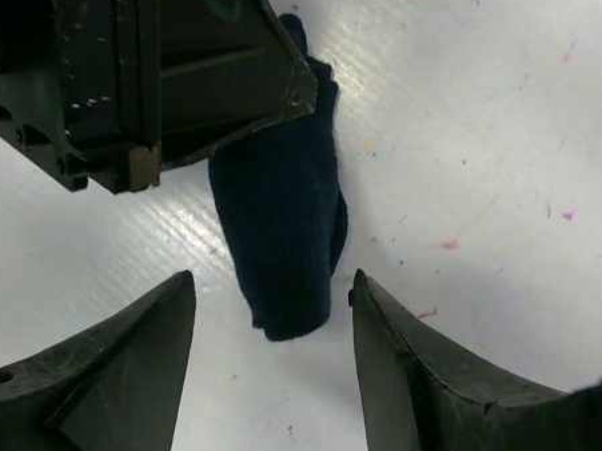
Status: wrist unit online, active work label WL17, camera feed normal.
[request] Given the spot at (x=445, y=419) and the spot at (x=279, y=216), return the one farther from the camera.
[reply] The spot at (x=279, y=216), it's more distant.
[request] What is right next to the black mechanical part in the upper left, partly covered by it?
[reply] A dark navy piece of folded fabric is next to it.
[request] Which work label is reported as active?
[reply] WL17
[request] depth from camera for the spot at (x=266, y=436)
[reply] About 20.8 centimeters.
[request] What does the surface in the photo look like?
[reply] It is a whitish surface with small coloured marks on it.
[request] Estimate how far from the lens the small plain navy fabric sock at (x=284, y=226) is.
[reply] Its depth is about 17.5 centimeters.
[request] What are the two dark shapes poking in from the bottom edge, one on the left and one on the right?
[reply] Gripper fingers
